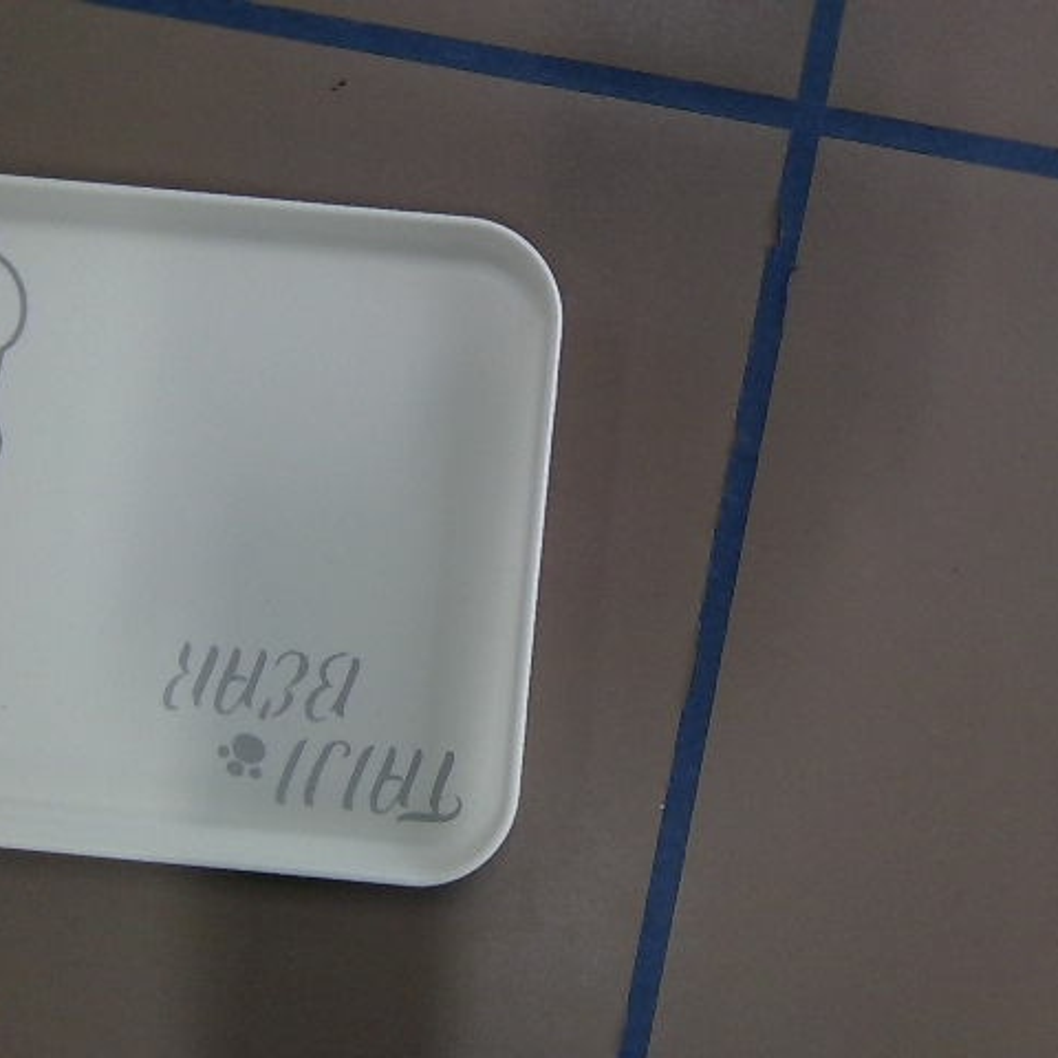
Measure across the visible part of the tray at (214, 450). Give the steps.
Real size ≈ 22.5 cm
Edge pixels: (162, 859), (222, 196)
Size in pixels = sqrt((222 - 162)^2 + (859 - 196)^2) = 666 px
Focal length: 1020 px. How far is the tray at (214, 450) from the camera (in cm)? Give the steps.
Distance = focal length * real size / size in pixels = 1020 * 22.5 / 666 = 34.5 cm
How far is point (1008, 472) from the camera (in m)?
0.35
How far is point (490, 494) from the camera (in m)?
0.35
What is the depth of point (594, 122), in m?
0.35
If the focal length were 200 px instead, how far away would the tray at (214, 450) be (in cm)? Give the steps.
Distance = focal length * real size / size in pixels = 200 * 22.5 / 666 = 6.8 cm
